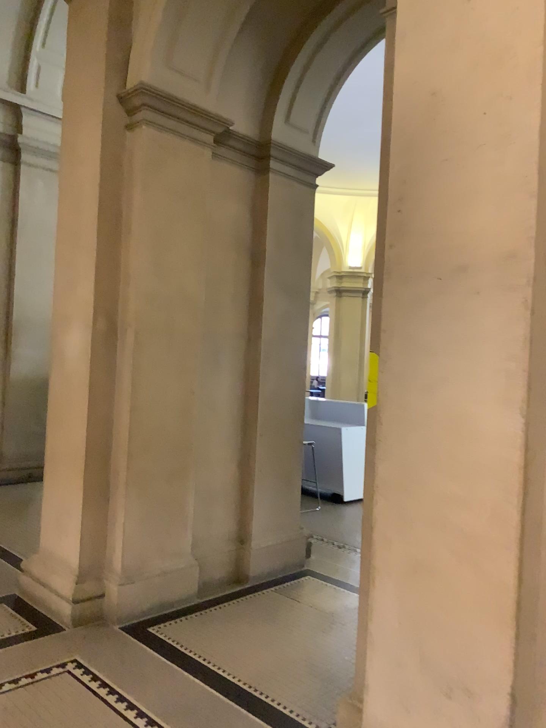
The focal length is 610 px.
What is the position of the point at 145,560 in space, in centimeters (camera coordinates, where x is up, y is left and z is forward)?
(-127, 79, 376)

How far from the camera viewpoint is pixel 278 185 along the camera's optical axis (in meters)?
4.54

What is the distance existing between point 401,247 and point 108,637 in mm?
2726

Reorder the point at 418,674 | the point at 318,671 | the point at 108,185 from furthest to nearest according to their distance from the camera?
1. the point at 108,185
2. the point at 318,671
3. the point at 418,674

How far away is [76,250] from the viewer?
12.9 feet

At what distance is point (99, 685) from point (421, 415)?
2.09 m

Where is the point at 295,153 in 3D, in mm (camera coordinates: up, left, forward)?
(1535, -181, 4594)

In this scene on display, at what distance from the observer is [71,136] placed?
4004 mm

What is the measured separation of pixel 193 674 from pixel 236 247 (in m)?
2.75

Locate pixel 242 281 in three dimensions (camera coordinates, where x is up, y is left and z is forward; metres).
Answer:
(0.55, 0.22, 4.47)

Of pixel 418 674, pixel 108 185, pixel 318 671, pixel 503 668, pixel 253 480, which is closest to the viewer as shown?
pixel 503 668

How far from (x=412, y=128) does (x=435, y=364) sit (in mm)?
839

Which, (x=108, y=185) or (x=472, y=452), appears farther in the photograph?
(x=108, y=185)

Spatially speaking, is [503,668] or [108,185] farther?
[108,185]

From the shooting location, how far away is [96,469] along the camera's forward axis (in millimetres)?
3787

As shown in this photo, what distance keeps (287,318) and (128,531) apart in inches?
75.2

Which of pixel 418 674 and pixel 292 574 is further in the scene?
pixel 292 574

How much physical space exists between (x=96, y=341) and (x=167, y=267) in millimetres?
640

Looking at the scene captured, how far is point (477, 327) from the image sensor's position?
1924 millimetres

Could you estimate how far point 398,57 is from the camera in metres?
2.23

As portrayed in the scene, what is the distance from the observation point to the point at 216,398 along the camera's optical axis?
4281mm

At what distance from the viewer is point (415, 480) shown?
206 centimetres

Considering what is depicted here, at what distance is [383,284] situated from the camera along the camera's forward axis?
2.22 m
